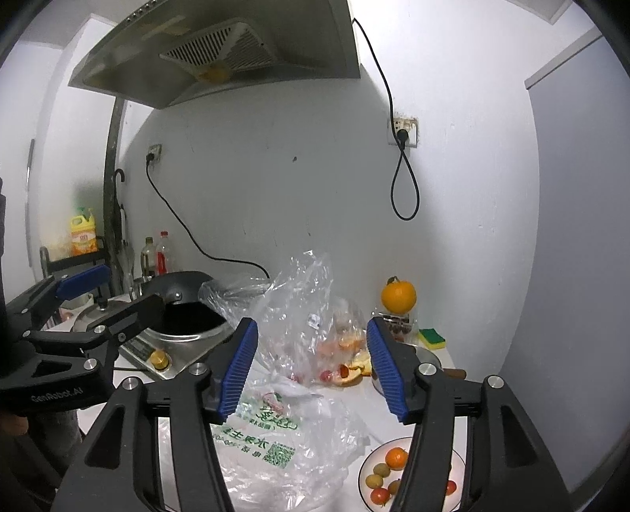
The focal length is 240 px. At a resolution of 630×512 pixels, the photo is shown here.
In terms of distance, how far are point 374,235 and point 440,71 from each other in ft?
2.066

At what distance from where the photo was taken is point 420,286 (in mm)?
707

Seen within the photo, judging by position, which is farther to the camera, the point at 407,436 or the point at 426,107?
the point at 426,107

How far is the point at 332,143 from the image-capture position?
69.4 centimetres

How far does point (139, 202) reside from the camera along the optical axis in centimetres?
90.5

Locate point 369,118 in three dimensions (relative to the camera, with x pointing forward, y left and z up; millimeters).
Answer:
(654, -168, 422)

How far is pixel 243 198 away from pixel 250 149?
0.172 meters

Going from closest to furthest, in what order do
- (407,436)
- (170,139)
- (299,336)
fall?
1. (407,436)
2. (299,336)
3. (170,139)

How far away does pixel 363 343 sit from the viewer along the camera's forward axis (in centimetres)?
59.6

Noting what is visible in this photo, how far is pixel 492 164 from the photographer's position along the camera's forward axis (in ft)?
1.917

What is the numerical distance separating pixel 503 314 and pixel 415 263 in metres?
0.400

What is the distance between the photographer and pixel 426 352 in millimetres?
506

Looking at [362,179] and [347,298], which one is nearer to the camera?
[362,179]

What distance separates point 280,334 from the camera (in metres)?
0.505

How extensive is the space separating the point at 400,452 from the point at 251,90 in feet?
3.515

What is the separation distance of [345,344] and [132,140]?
1.313m

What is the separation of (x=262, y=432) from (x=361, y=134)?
2.606 feet

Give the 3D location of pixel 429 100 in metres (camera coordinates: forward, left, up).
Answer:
(0.595, -0.364, 0.493)

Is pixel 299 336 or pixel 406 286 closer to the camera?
pixel 299 336

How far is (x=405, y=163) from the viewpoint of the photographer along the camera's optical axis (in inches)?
25.83

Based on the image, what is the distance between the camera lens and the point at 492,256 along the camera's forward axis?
24.95 inches

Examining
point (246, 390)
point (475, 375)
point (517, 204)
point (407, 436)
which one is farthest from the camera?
point (475, 375)

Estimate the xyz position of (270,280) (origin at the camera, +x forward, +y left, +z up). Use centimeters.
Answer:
(75.8, 14.0, -7.7)
